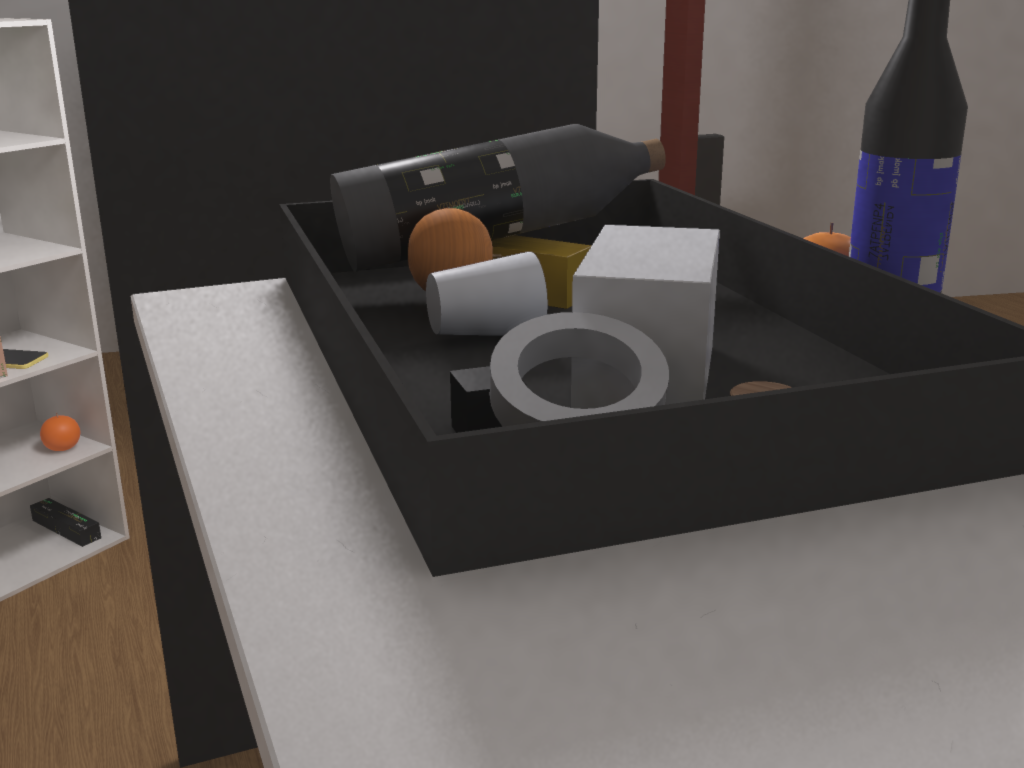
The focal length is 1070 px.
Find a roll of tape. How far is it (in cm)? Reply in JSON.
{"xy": [574, 342], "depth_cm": 69.4}
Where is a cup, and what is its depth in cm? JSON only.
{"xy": [487, 296], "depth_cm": 84.3}
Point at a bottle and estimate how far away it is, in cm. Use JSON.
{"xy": [487, 187], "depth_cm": 94.6}
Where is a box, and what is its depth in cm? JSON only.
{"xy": [652, 302], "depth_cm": 70.0}
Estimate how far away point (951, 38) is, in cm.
345.3
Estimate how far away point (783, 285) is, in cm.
93.0
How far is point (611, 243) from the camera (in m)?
0.786
